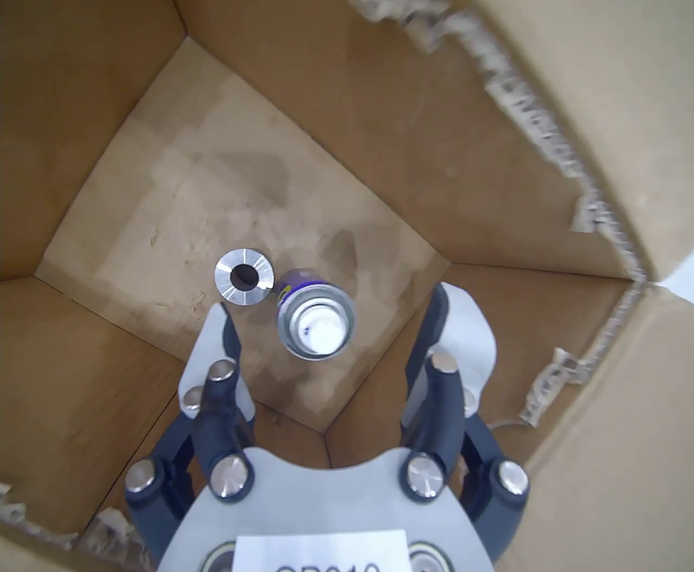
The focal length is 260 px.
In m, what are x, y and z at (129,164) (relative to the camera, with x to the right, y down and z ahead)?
(-0.160, -0.088, 0.188)

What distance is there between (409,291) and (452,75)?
7.34 inches

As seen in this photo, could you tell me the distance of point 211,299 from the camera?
0.217 m

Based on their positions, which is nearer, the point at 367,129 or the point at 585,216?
the point at 585,216

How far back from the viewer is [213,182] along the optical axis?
20.2cm

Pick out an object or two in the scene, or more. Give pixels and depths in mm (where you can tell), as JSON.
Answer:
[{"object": "blue spray can", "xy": [316, 327]}, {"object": "torn paper strip", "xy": [547, 135], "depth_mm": 93}, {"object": "silver metal cylinder", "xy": [244, 277], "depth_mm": 201}]

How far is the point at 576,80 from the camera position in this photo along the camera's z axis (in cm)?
8.4

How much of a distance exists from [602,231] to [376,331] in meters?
0.182

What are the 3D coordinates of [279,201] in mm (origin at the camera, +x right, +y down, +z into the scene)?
(-53, -66, 215)

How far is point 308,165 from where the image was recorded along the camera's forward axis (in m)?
0.215

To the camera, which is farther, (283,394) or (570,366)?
(283,394)

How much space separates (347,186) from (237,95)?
0.109 metres

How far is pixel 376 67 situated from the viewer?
4.37 inches

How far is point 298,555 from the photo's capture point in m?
0.048

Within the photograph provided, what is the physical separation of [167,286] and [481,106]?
23.5 centimetres

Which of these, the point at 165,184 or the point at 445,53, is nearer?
the point at 445,53

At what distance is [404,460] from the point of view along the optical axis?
6.2 centimetres

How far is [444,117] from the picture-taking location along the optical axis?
0.113 meters
